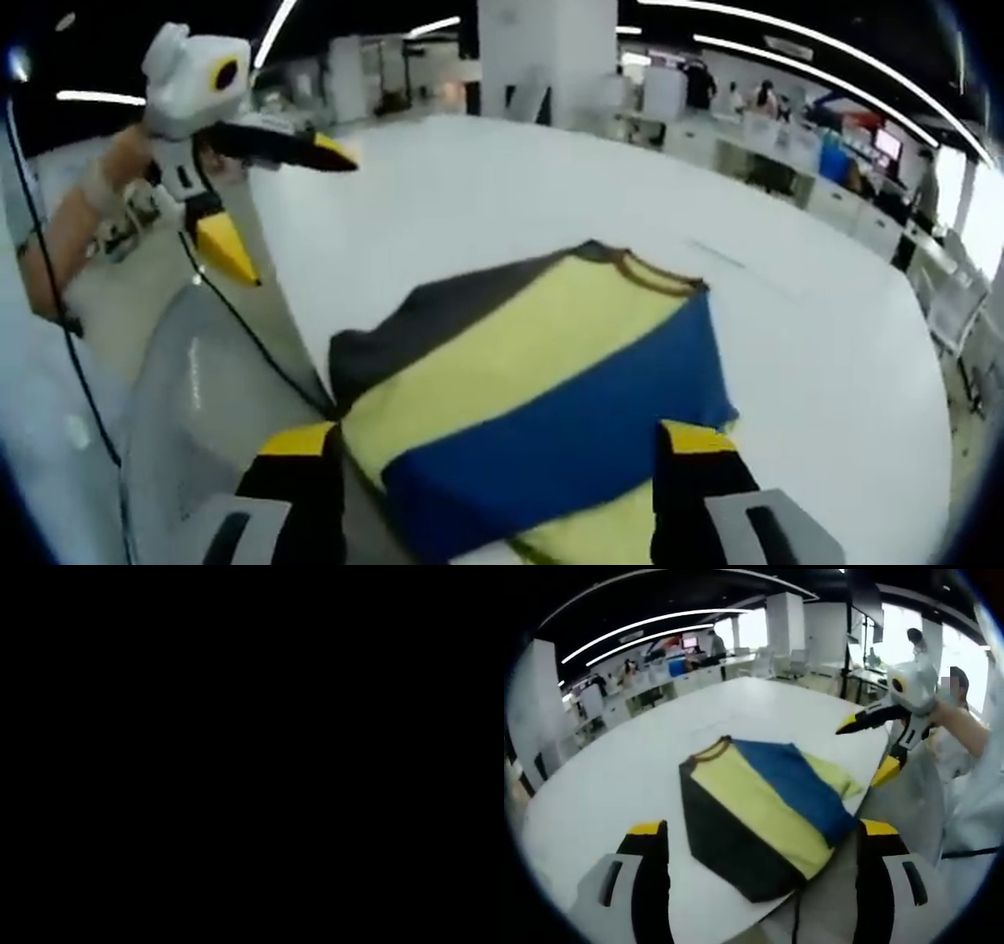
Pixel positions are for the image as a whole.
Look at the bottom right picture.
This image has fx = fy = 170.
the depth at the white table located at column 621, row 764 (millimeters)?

It's roughly 461 mm from the lens.

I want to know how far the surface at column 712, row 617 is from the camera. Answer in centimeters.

The surface at column 712, row 617 sits about 451.4 cm away.

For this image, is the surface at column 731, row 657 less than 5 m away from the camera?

Yes

